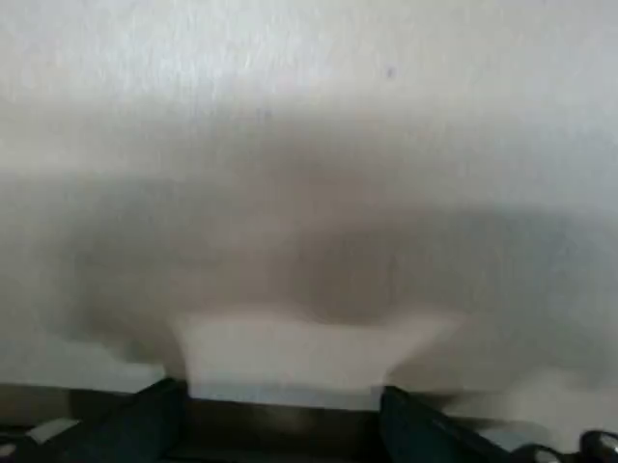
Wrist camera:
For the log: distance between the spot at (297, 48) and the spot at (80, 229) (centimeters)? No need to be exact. 9
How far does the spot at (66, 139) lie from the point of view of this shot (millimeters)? 110
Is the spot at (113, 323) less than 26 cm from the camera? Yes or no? yes
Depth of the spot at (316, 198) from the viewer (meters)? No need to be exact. 0.11
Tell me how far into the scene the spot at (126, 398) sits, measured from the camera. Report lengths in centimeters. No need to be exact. 11
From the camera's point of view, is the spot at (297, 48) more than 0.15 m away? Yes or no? no
